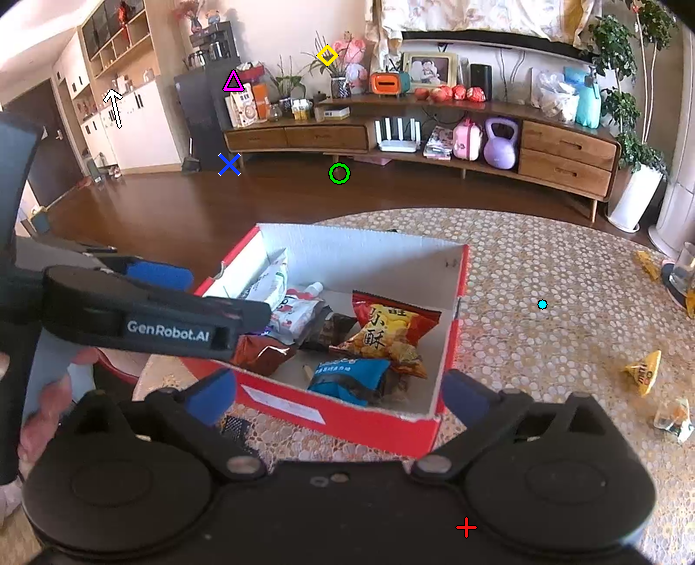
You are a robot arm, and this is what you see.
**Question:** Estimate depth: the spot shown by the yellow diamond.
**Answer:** around 1.64 metres

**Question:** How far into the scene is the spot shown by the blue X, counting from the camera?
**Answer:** around 2.30 metres

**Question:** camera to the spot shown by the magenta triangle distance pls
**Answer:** around 1.92 metres

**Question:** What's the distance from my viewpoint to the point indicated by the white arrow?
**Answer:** around 2.70 metres

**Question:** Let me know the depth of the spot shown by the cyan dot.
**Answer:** around 0.39 metres

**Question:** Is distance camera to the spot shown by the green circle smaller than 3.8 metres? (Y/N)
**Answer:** Y

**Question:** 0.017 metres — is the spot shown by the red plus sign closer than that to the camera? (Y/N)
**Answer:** N

